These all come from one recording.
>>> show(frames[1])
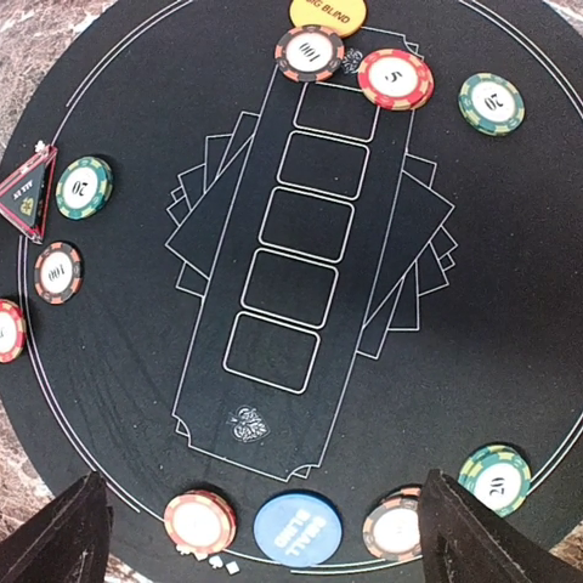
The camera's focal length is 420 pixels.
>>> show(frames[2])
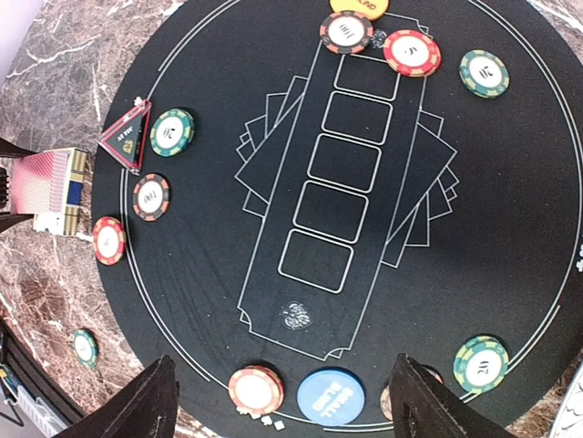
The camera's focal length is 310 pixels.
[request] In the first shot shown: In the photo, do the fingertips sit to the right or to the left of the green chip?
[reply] left
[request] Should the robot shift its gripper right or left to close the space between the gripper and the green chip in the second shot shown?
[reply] right
